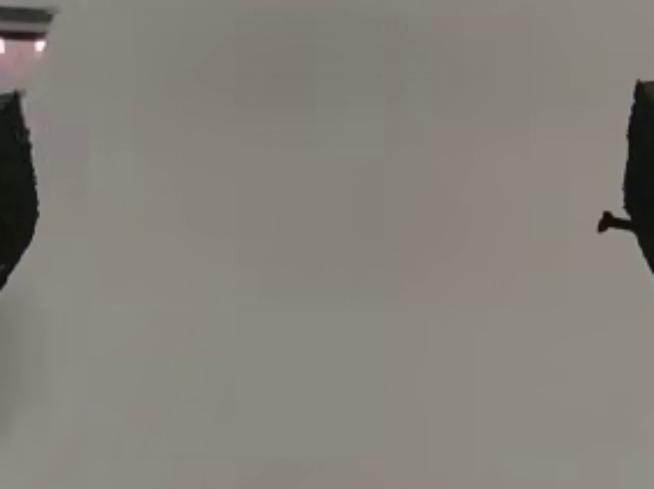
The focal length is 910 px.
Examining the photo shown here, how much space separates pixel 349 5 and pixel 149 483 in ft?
0.64

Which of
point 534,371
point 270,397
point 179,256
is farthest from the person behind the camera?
point 179,256

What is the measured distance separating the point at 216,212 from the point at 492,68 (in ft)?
0.39

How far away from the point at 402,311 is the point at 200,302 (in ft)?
0.25

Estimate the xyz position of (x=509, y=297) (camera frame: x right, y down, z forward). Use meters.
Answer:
(0.063, 0.018, 0.315)

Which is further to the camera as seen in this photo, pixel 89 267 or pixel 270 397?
pixel 89 267

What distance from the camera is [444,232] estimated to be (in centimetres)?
32.7

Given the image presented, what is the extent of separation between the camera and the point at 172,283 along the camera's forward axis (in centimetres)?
34.9

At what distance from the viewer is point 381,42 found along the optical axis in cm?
35.6

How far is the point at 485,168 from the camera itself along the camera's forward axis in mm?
330

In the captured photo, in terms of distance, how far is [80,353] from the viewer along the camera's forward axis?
1.151 feet

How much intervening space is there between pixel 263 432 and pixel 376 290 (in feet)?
0.20

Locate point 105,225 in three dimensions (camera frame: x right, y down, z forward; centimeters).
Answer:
(-8.6, -0.8, 36.3)

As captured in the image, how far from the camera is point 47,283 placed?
36.3cm

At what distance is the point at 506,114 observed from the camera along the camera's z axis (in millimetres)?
333

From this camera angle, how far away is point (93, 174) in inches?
14.64

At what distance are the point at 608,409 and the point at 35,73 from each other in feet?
0.88

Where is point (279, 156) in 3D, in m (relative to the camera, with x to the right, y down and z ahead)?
(-0.018, -0.034, 0.353)

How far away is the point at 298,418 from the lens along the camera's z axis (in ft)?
1.06

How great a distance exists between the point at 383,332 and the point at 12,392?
0.14 metres

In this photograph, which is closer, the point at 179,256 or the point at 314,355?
the point at 314,355

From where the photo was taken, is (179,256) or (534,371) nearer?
(534,371)

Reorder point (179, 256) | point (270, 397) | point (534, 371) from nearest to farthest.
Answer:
1. point (534, 371)
2. point (270, 397)
3. point (179, 256)
